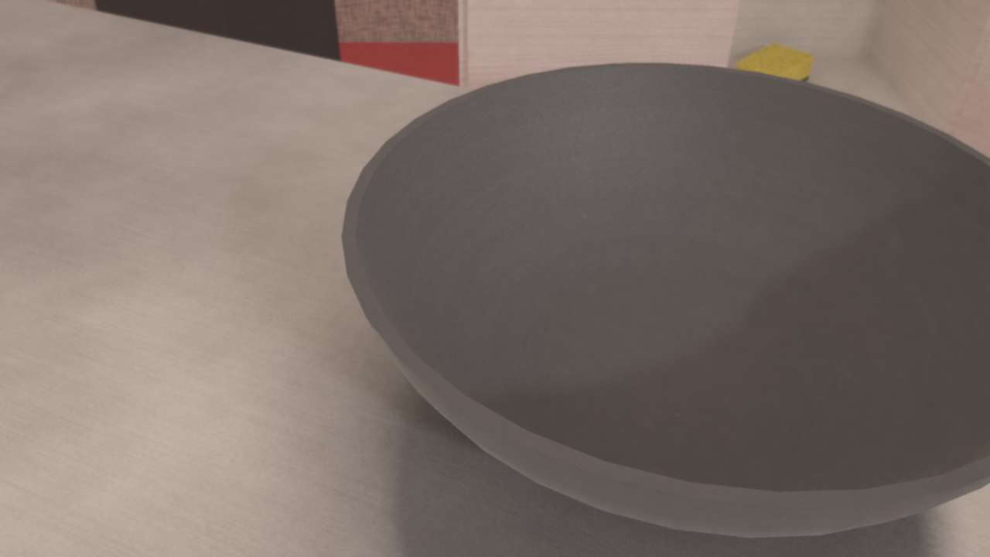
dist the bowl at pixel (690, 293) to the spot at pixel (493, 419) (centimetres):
11
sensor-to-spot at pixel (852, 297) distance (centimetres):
23
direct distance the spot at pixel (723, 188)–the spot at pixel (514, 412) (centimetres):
10
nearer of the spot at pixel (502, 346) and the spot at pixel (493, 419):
spot at pixel (493, 419)
